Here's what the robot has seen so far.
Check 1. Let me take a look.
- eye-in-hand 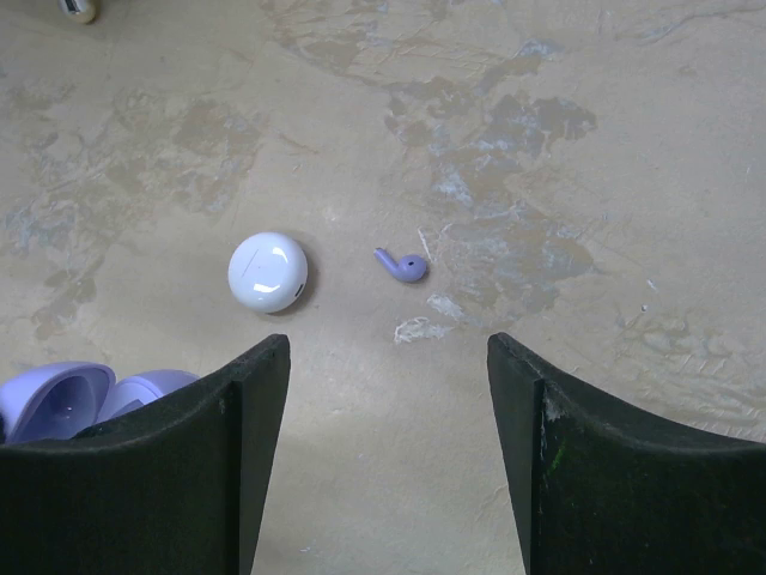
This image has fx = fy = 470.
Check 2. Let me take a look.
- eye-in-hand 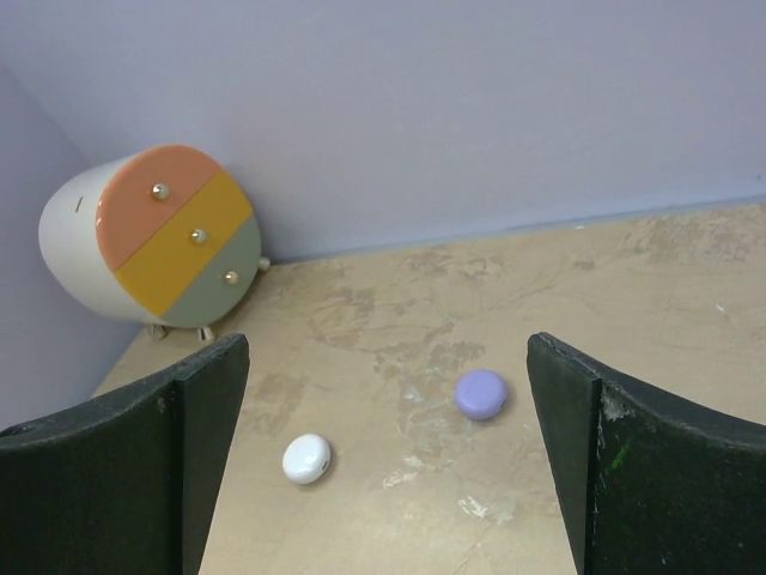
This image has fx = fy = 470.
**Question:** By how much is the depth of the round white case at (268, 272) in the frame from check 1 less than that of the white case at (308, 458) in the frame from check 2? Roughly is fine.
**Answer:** 180 mm.

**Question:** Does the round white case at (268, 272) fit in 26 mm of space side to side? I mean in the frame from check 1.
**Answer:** No.

